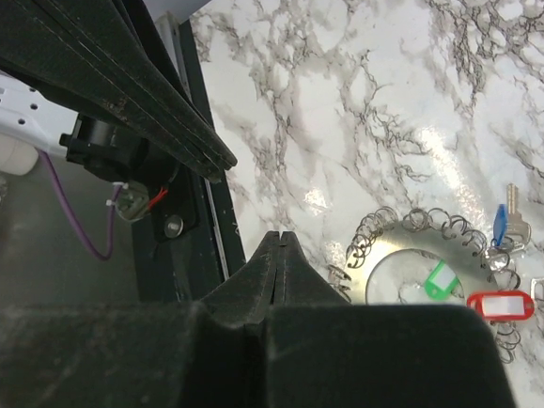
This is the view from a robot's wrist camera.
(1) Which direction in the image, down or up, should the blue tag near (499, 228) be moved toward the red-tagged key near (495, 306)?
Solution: Down
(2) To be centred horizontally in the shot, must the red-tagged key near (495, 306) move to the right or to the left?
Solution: Left
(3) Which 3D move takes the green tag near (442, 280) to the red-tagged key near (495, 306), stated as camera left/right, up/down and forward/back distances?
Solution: Right 2.8cm, down 1.2cm, back 3.5cm
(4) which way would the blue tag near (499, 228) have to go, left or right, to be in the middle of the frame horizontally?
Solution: Left
